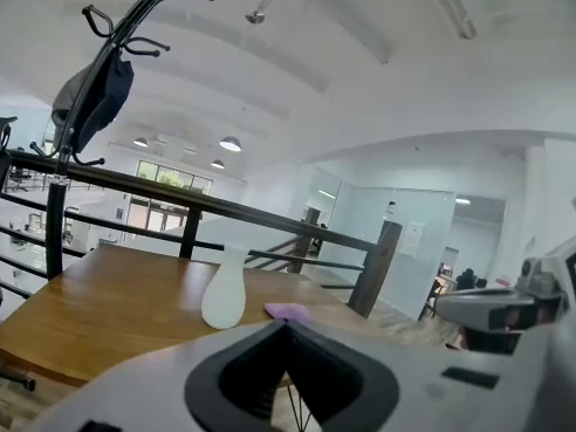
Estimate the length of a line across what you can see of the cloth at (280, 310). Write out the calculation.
Real size ≈ 13.7 cm
Edges: (264, 308), (308, 314)
Apparent size = √((308 − 264)² + (314 − 308)²) = 44 px
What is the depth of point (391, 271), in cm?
330.1
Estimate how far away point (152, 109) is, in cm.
398.3
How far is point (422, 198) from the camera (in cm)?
296.5
